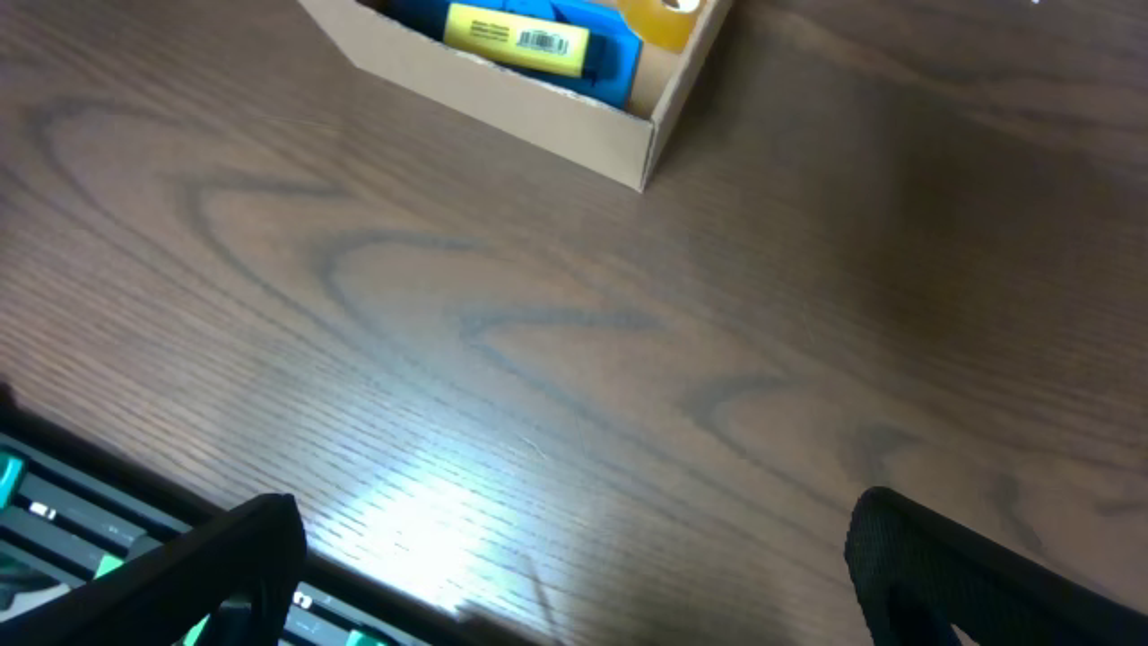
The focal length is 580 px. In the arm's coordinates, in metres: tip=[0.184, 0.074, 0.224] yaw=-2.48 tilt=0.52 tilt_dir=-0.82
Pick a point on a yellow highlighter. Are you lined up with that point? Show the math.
Yellow highlighter: at (544, 45)
Where the gripper would land: (591, 419)
Offset right in the picture ~ -0.025 m
Offset up in the picture ~ 0.196 m
Picture right, in the arm's axes = (cos(yaw), sin(yaw)) = (cos(-2.48), sin(-2.48)) = (-0.789, -0.614)
Picture up, in the arm's axes = (-sin(yaw), cos(yaw)) = (0.614, -0.789)
Move = offset right * picture right + offset up * picture up = -0.025 * (-0.789, -0.614) + 0.196 * (0.614, -0.789) = (0.140, -0.139) m
New position = tip + move = (0.184, 0.074) + (0.140, -0.139) = (0.324, -0.065) m
Length of the move = sqrt(0.140**2 + (-0.139)**2) = 0.197 m
Lined up (within 0.02 m)? 0.197 >= 0.02, so no
